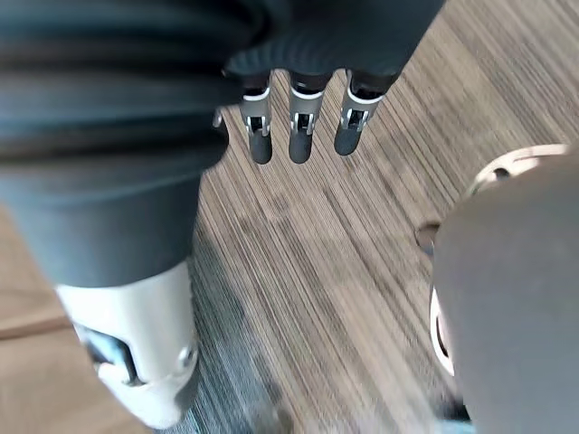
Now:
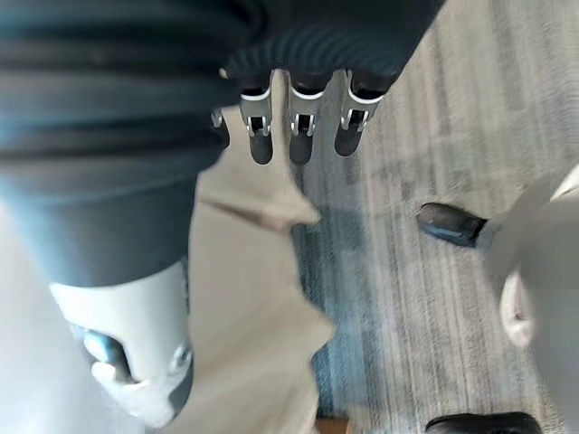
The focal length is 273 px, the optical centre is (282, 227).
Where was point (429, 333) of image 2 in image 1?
[328, 349]
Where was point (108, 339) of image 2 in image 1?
on the gripper
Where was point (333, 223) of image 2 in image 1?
[214, 273]
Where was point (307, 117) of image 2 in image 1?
on the gripper
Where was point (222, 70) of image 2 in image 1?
on the gripper
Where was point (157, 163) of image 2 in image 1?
on the gripper
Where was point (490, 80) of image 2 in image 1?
hidden
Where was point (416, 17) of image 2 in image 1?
on the gripper
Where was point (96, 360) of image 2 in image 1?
on the gripper
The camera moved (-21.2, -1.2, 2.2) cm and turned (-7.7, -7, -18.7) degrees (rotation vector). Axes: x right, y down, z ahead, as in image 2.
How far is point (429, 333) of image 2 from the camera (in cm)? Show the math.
In image 1: (328, 349)
Lens distortion: small
Without the rotation = (328, 349) rotated by (7.7, 7, 18.7) degrees = (324, 323)
Shift in x = 324 - 429 = -105 px
Pixels from centre = 324 - 282 = 42 px
Depth = (focal length * move right - pixels from centre * move ahead) / shift = (273 * (-21.2) - 42 * 2.2) / (-105) = (-5787.6 - 92.4) / (-105) = -5880 / (-105) = 56.0 cm
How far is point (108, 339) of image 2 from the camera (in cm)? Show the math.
In image 1: it moves with the camera, so can't triangulate
Depth ≈ 6.3 cm
